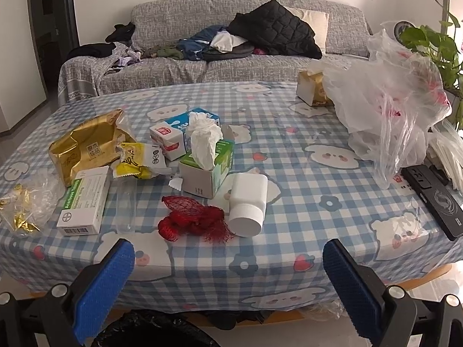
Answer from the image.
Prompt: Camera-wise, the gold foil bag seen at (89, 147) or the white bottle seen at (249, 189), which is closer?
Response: white bottle

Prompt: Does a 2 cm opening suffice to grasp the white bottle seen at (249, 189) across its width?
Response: no

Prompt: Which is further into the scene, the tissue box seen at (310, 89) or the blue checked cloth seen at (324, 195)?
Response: tissue box

